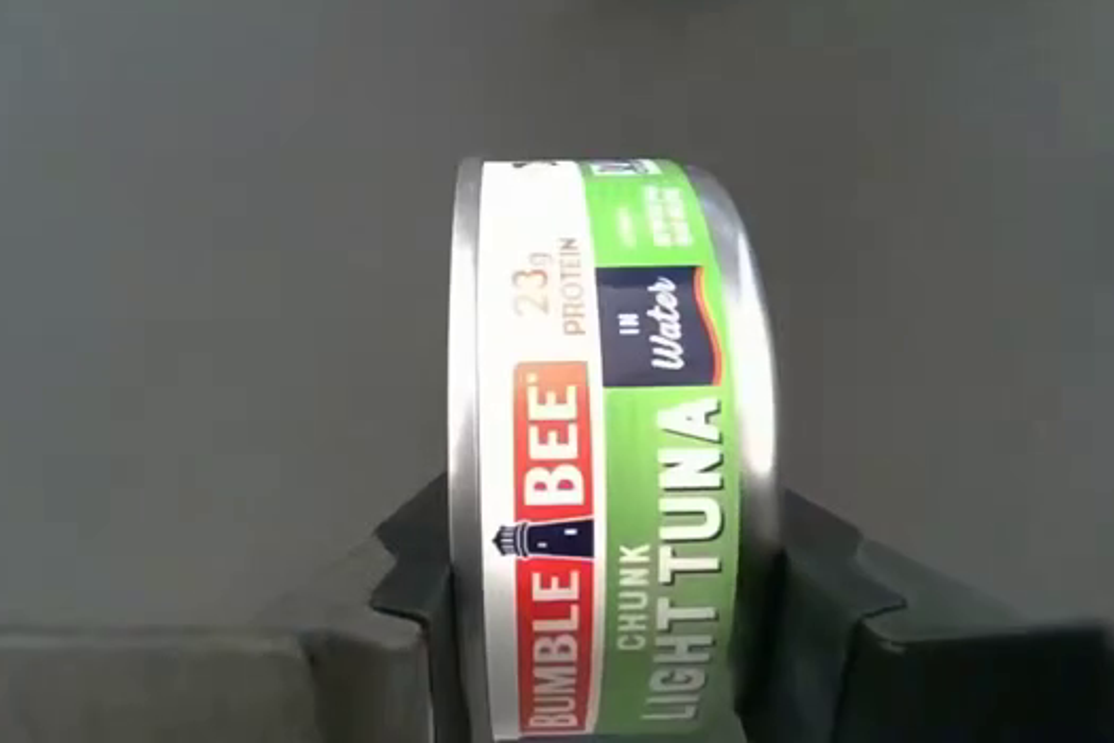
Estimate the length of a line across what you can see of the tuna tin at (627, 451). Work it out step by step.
Actual size ≈ 3.4 cm
Endpoints: (448, 451), (775, 451)
Size in pixels = 775 − 448 = 327 px
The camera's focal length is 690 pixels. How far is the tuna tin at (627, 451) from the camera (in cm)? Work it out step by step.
Distance from the camera = focal length × actual size ÷ size in pixels = 690 × 3.4 ÷ 327 = 7.2 cm
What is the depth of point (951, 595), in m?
0.061
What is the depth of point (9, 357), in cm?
16.9
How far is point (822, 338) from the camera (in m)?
0.168
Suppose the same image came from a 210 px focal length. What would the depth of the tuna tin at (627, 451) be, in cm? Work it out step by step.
Distance from the camera = focal length × actual size ÷ size in pixels = 210 × 3.4 ÷ 327 = 2.2 cm
